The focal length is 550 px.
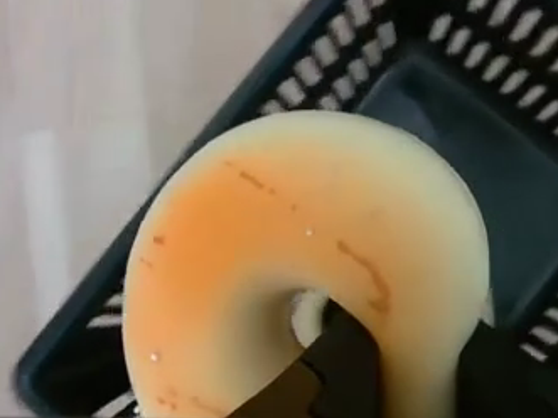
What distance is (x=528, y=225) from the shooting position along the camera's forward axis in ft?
0.557

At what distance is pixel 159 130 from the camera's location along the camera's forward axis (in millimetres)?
197

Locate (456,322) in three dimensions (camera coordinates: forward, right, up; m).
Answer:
(0.082, 0.028, -0.018)

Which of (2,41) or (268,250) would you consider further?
(2,41)

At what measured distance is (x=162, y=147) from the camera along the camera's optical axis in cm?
19.6

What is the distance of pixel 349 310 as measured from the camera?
0.084 meters

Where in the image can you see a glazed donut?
(309,273)

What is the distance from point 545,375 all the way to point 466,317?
0.052 ft

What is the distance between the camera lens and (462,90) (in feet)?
0.581

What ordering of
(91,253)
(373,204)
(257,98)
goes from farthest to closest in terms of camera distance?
(91,253)
(257,98)
(373,204)

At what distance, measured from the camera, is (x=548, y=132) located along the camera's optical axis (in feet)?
0.546

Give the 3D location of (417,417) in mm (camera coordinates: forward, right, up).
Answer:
(78, 20, -31)

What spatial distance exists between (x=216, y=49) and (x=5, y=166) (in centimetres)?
8.5

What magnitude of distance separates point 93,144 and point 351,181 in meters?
0.140

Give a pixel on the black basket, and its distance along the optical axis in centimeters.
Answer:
[545, 181], 17.0 centimeters

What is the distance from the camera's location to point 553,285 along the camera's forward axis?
0.165 metres

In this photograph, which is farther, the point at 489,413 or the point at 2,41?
the point at 2,41

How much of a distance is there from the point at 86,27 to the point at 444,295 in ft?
0.571

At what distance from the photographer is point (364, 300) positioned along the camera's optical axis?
0.081m
